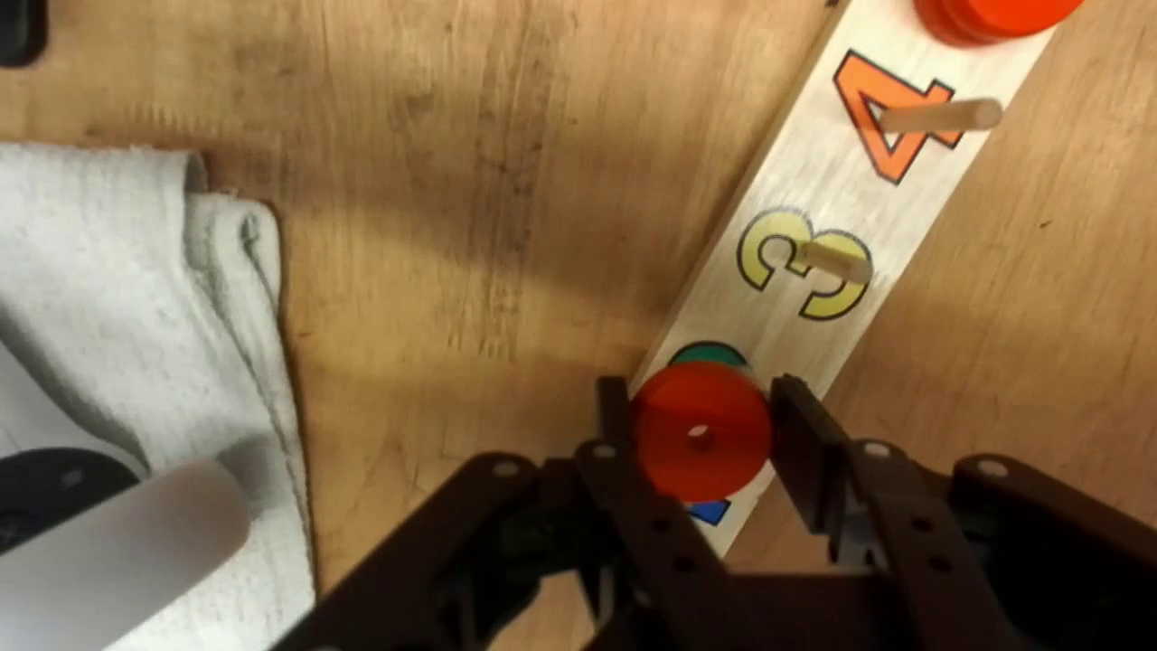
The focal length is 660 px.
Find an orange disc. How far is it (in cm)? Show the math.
Location: (700, 405)
Edges: (686, 363), (719, 499)
Span in the image = √((719 − 686)² + (499 − 363)²) = 140 px
Physical span ≈ 3.5 cm
Distance from the camera = focal length × physical span / span in the image = 660 × 3.5 / 140 = 16.5 cm
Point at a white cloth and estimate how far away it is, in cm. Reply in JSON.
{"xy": [142, 260], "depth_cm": 17.8}
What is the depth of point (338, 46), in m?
0.184
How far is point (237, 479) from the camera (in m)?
0.207
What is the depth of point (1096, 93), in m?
0.194
